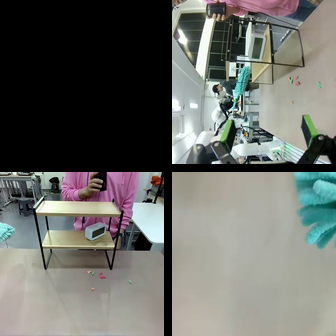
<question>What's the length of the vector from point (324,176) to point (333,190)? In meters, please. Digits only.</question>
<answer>0.013</answer>
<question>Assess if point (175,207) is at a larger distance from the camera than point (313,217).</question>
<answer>yes</answer>
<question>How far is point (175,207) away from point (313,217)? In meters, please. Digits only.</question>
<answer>0.225</answer>
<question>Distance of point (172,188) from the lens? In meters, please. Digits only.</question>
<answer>0.274</answer>
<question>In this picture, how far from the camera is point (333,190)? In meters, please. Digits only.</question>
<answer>0.112</answer>
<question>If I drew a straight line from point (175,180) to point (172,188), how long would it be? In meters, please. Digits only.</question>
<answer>0.013</answer>
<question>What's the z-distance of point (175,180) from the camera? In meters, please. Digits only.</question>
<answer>0.274</answer>
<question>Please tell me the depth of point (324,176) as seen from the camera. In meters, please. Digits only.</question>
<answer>0.118</answer>
